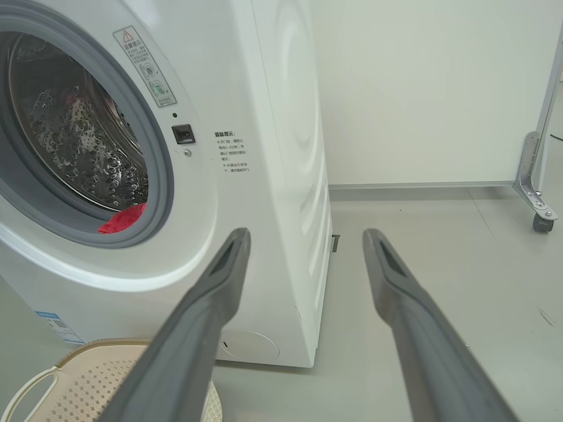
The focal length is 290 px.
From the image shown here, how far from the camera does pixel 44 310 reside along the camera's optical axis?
0.58 meters

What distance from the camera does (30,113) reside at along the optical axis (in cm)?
44.8

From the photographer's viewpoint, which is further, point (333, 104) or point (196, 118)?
point (333, 104)

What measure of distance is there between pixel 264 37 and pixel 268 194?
161 millimetres

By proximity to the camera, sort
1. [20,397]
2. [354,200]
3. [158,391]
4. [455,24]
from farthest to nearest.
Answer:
1. [354,200]
2. [455,24]
3. [20,397]
4. [158,391]

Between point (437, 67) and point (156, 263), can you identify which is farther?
point (437, 67)

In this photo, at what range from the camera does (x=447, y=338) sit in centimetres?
6.4

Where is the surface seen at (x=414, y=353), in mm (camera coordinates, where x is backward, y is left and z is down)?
(-64, -31, 34)

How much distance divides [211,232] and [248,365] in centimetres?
34.0

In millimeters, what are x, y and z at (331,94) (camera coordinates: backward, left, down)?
(-865, -142, -345)

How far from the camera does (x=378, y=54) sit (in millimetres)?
788

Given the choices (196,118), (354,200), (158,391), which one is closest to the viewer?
(158,391)

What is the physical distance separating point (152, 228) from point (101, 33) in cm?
23.2

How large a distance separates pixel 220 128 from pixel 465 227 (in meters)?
0.81

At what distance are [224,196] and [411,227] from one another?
27.98 inches

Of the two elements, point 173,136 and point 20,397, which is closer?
point 173,136

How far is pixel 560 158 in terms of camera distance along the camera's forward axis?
1.09 meters

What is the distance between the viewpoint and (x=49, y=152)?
0.48 meters

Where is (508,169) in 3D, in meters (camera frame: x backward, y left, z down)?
(-0.847, -0.691, -0.130)

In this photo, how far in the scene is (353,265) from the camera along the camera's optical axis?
0.77 meters

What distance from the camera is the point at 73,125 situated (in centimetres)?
47.8

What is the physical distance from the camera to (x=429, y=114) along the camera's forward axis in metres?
0.83

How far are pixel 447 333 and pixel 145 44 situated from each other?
13.29 inches
